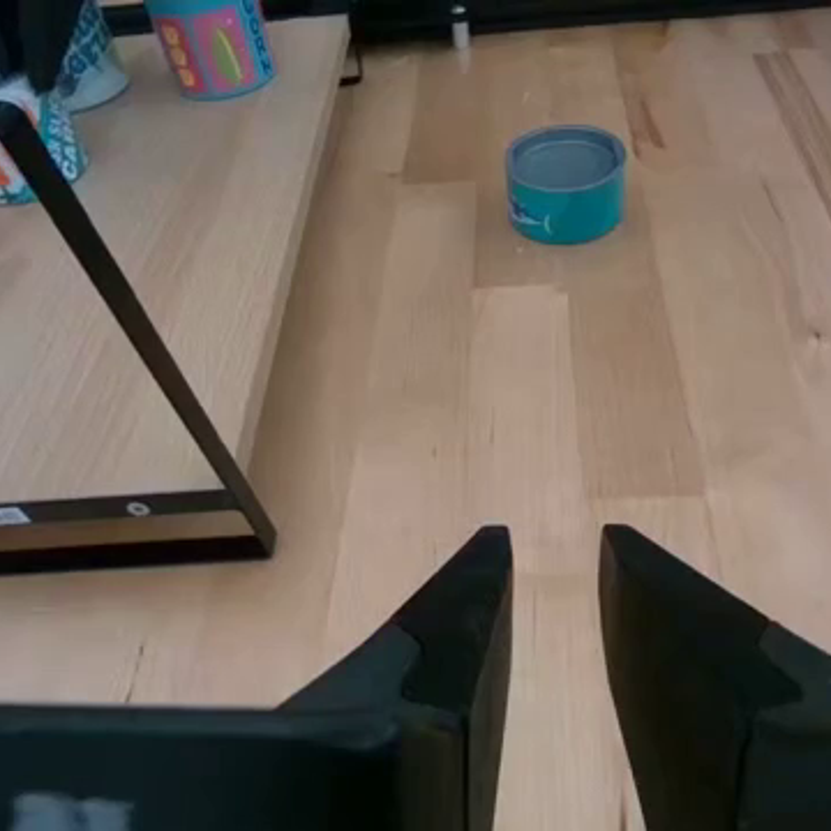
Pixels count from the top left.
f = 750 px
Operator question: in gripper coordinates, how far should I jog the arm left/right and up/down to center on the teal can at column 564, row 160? It's 1.3 inches right and 2.0 inches up.
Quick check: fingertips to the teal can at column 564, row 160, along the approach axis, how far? Still 12.9 inches.
